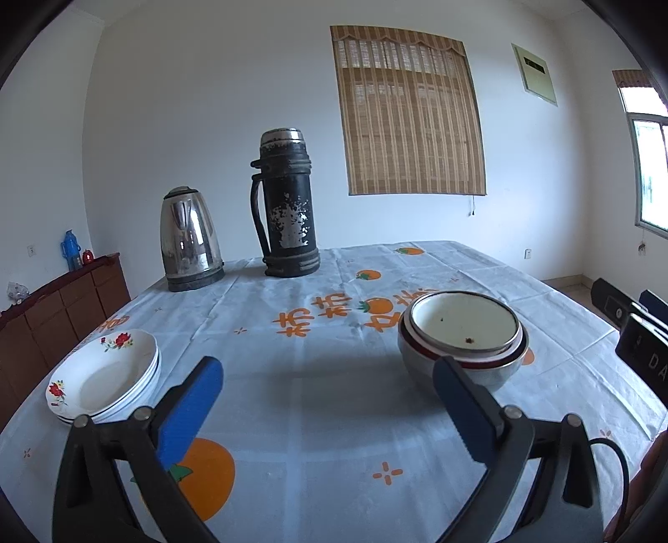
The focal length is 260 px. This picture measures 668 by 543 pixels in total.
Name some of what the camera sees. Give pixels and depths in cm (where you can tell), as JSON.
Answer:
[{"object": "steel kettle", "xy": [190, 240], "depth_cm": 53.9}, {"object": "tall black flask", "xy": [286, 205], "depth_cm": 51.4}, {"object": "brown cabinet", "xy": [50, 322]}]

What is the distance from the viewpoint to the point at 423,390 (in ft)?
0.675

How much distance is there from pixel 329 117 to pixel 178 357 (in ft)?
5.952

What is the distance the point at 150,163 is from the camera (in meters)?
1.569

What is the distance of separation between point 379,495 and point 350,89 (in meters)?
2.117

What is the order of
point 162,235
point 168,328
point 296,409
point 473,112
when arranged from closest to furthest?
point 296,409 < point 168,328 < point 162,235 < point 473,112

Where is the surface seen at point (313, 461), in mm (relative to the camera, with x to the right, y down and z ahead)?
(-10, 133, 160)

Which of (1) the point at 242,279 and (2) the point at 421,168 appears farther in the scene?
(2) the point at 421,168

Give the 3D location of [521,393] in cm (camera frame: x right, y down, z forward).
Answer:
(19.3, 10.7, 18.2)

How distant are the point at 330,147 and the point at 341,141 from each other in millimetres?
91

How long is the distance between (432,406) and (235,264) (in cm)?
65.9

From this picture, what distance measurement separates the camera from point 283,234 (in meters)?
0.537

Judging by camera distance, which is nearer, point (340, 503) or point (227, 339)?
point (340, 503)

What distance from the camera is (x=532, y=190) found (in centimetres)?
170.9

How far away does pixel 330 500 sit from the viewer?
0.127m

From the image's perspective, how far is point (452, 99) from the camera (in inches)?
58.33

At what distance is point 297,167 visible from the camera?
1.615 ft

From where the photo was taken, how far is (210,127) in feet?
4.968
